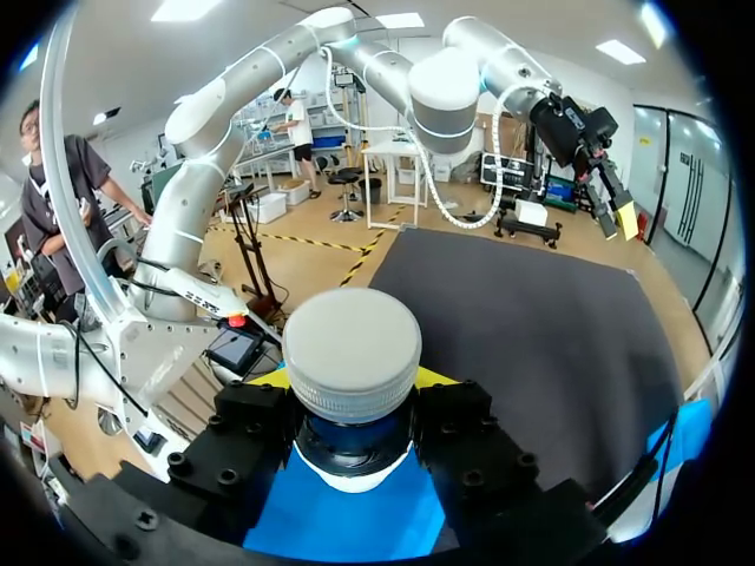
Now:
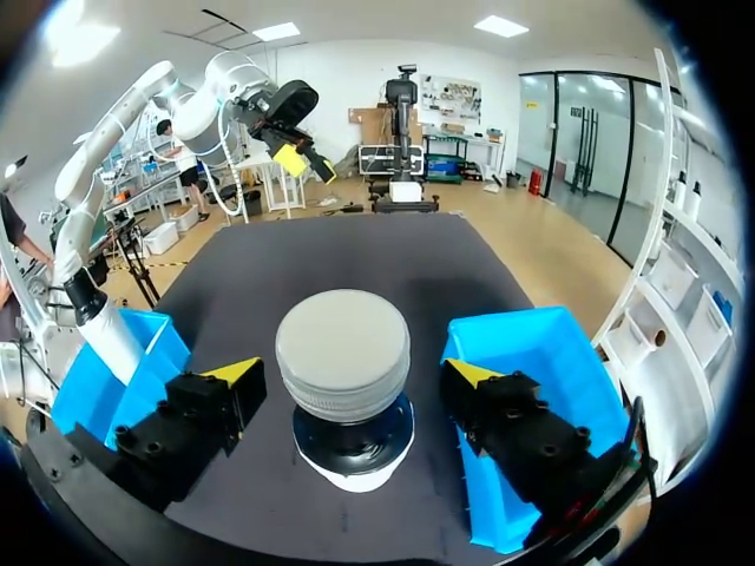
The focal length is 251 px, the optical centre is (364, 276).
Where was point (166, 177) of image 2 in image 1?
[280, 148]
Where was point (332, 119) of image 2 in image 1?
hidden
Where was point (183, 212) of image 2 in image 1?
[294, 186]
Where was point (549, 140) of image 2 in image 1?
[658, 184]
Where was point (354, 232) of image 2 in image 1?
[570, 281]
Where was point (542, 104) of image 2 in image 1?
[654, 142]
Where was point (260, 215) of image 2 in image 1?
[378, 204]
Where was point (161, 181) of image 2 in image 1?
[274, 150]
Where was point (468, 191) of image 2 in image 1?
[582, 223]
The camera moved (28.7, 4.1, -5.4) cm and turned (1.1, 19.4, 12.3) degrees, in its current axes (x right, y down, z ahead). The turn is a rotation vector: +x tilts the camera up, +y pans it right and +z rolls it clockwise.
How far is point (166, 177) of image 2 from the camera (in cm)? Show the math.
Match in image 1: (280, 148)
Lens distortion: too large to triangulate
Depth by eye ≈ 217.7 cm
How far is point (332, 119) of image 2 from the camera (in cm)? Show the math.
Match in image 1: hidden, so can't triangulate
Depth by eye ≈ 345.2 cm
